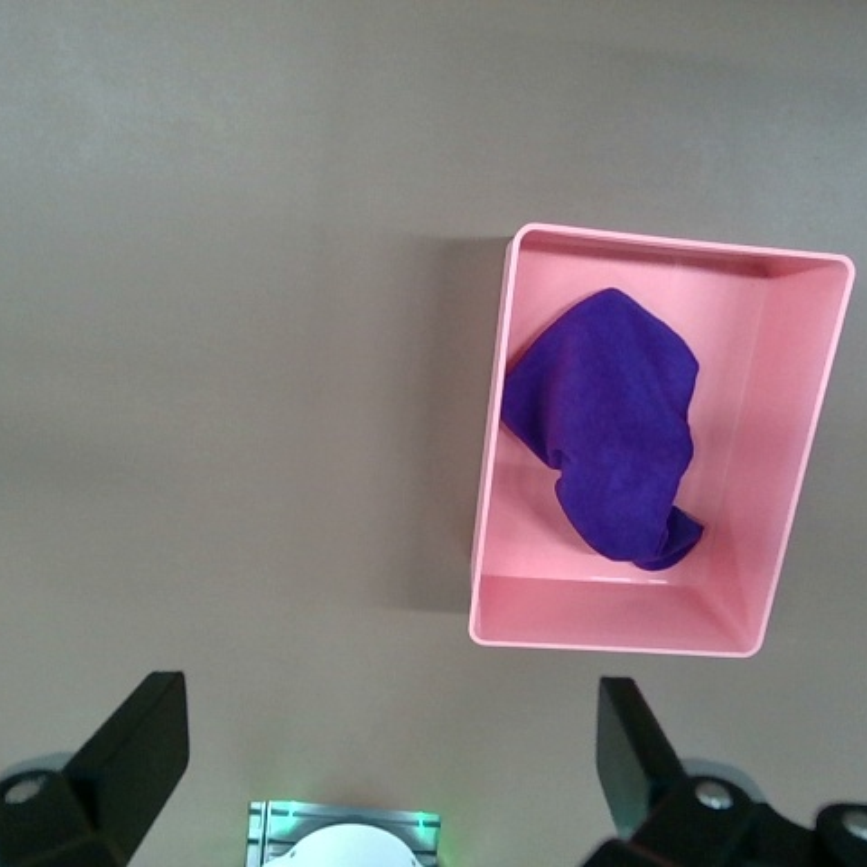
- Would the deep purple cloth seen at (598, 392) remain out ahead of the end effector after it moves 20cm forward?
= Yep
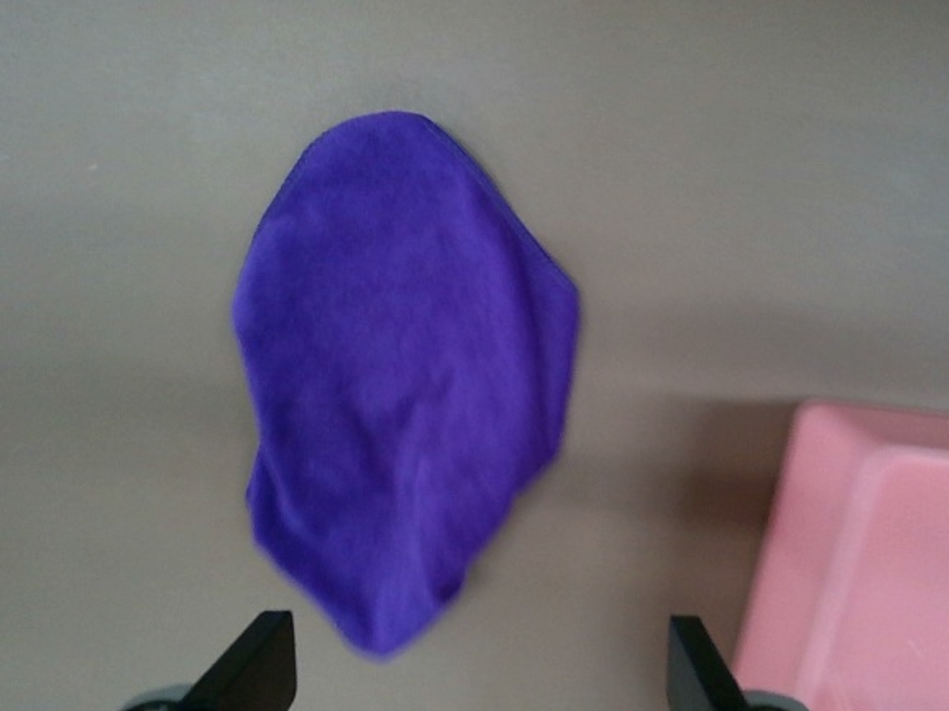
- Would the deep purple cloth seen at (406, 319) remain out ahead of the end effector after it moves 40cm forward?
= Nope
